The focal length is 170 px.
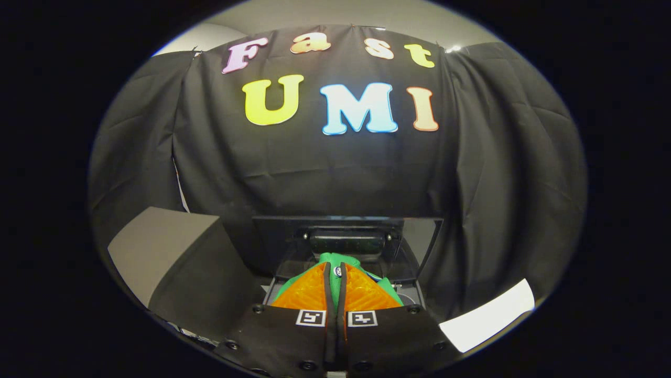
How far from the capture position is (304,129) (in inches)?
29.00

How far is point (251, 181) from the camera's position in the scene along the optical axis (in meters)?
0.794

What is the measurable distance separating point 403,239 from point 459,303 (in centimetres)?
90.1

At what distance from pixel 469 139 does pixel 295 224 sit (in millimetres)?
927

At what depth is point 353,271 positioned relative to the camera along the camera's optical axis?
0.393 feet

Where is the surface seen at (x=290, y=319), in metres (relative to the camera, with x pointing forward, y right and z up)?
(0.055, -0.022, -0.064)

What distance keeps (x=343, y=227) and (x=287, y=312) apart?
0.728 feet

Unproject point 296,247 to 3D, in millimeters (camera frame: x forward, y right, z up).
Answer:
(305, -82, -111)

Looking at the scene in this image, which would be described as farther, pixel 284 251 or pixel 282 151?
pixel 282 151

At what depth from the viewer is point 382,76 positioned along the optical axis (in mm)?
637

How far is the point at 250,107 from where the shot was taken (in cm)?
66.2

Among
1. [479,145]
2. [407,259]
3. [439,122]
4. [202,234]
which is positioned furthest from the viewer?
[439,122]

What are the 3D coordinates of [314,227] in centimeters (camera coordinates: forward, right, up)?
(28.4, -4.2, -6.0)

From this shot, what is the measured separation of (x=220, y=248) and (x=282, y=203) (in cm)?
57.1

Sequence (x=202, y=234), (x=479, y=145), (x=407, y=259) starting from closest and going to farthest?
(x=202, y=234) → (x=407, y=259) → (x=479, y=145)

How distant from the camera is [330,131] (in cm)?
74.1

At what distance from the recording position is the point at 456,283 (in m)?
0.685

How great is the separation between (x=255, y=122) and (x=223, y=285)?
0.790 meters

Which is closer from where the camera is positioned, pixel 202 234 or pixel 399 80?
pixel 202 234

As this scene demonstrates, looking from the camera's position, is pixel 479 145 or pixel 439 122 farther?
pixel 439 122

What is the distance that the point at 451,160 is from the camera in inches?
30.34

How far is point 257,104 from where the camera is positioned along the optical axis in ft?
2.171

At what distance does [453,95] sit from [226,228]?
164.6 cm
